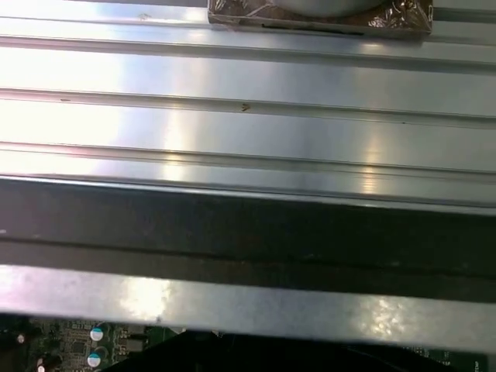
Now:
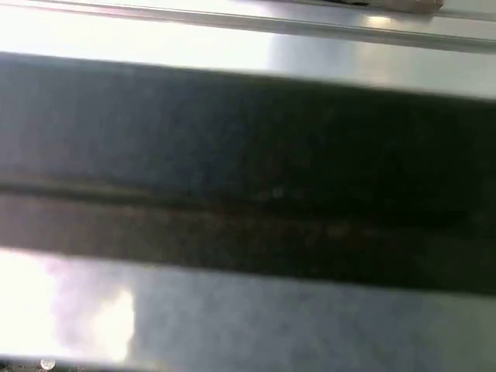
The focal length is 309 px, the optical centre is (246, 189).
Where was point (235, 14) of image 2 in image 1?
[245, 47]
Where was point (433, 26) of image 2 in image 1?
[425, 50]
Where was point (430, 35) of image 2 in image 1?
[420, 59]
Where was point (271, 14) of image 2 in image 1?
[277, 45]
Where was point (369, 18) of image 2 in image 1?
[365, 46]
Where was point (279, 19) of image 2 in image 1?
[284, 50]
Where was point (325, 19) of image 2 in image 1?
[326, 48]
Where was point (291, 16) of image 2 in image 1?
[295, 47]
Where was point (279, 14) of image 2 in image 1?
[284, 45]
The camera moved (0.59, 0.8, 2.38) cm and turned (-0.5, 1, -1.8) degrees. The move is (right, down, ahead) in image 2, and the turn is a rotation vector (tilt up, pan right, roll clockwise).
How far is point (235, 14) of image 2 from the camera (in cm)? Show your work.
Match in image 1: (245, 47)
Lens distortion: small
Without the rotation = (245, 47) rotated by (0.5, -1, 1.8) degrees = (244, 44)
Disparity in y = 44 − 14 = 30 px
Pixels from centre = 44 − 189 = -145 px
Depth = (focal length × move down − pixels from centre × move ahead) / disparity = (309 × 0.8 − (-145) × 2.38) / 30 = (247.2 − (-345.1)) / 30 = 592.3 / 30 = 19.7 cm
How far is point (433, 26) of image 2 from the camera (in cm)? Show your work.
Match in image 1: (425, 50)
Lens distortion: small
Without the rotation = (425, 50) rotated by (0.5, -1, 1.8) degrees = (423, 54)
Disparity in y = 54 − 26 = 28 px
Pixels from centre = 54 − 189 = -135 px
Depth = (focal length × move down − pixels from centre × move ahead) / disparity = (309 × 0.8 − (-135) × 2.38) / 28 = (247.2 − (-321.3)) / 28 = 568.5 / 28 = 20.3 cm
